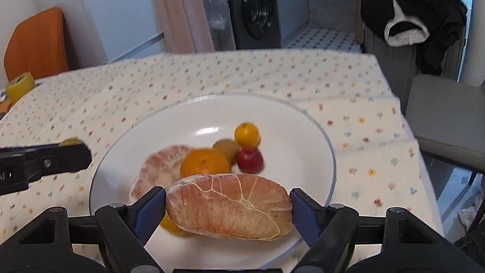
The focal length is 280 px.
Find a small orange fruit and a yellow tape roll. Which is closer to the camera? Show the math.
Small orange fruit: pixel (202, 161), depth ≈ 22.1 cm
Yellow tape roll: pixel (23, 84), depth ≈ 51.5 cm
Compare the depths: 22.1 < 51.5
Answer: small orange fruit
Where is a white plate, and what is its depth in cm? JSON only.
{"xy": [295, 149], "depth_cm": 24.3}
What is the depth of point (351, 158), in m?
0.238
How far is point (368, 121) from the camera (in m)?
0.280
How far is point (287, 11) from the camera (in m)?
2.170
